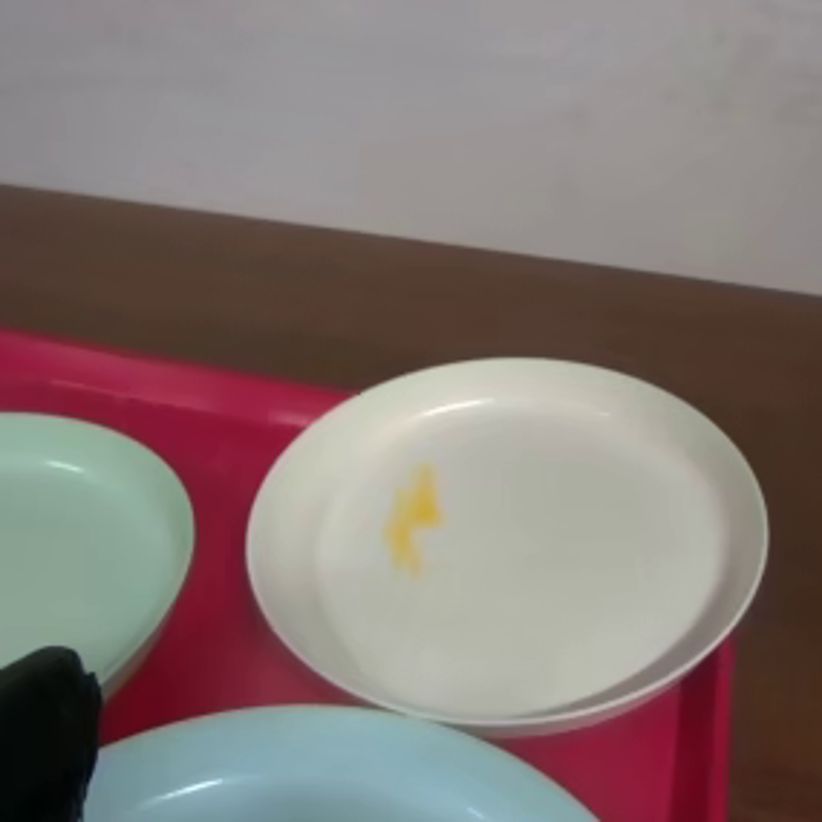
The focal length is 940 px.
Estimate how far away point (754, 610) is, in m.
0.353
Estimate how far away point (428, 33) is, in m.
0.583
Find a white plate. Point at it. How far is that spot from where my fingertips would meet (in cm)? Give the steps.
Where the fingertips would meet: pixel (534, 700), depth: about 9.5 cm
White plate: pixel (509, 532), depth: about 35.9 cm
Ahead = object depth - fingertip depth = 35.9 - 9.5 = 26.4 cm
Right of the fingertips: about -1.0 cm
Down from the fingertips: about 3.2 cm
Distance = sqrt(ahead^2 + right^2 + down^2) = sqrt(26.4^2 + (-1.0)^2 + 3.2^2) = 26.6 cm
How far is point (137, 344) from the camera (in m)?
0.490
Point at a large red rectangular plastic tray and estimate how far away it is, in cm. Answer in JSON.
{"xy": [214, 419], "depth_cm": 43.0}
